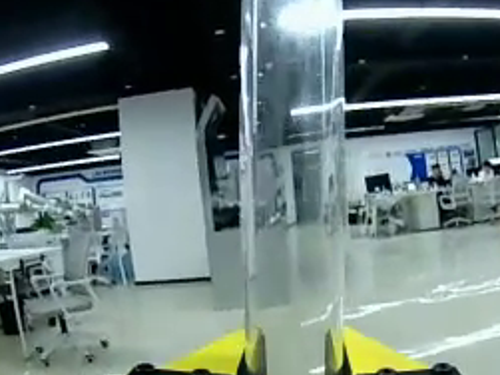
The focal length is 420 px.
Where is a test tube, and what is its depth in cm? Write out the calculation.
Pixel: (289, 12)
Edges: (246, 285), (343, 285)
Size in the image = 343 - 246 = 97 px
Physical size ≈ 2.1 cm
Distance = focal length * physical size / size in the image = 420 * 2.1 / 97 = 9.1 cm
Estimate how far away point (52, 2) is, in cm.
266.3
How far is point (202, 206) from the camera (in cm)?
475.3
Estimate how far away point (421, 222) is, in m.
5.754
